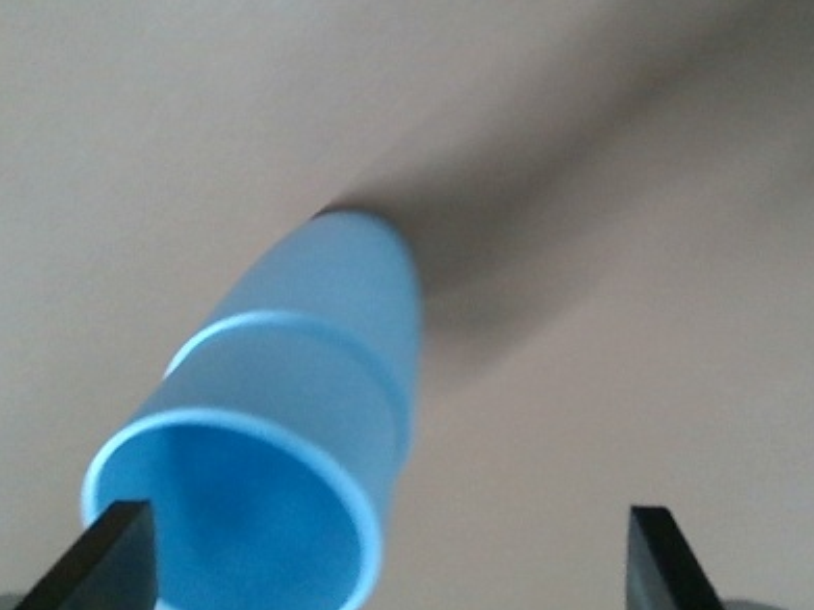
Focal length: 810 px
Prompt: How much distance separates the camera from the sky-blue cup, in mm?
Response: 231 mm

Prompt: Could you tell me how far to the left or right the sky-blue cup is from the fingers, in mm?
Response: Left by 52 mm

